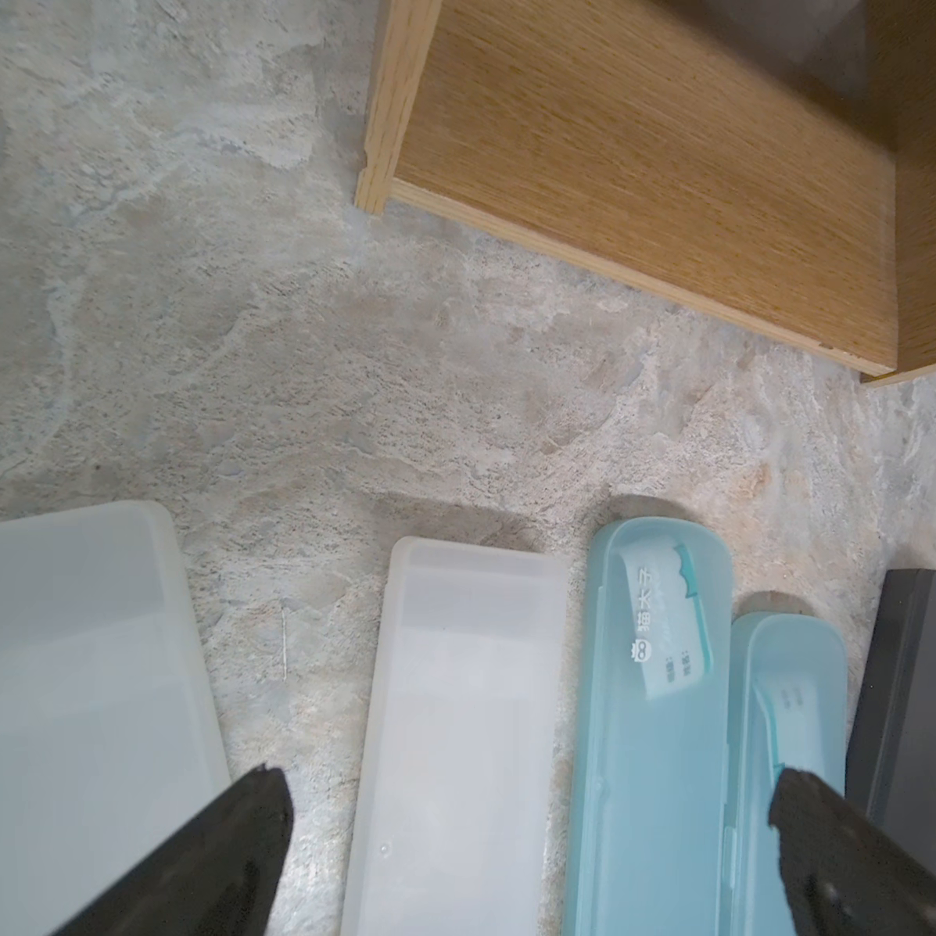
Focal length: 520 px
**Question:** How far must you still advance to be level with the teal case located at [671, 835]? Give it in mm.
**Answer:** It's 81mm.

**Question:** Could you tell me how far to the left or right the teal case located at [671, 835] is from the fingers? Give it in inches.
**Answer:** 2.4in to the right, roughly.

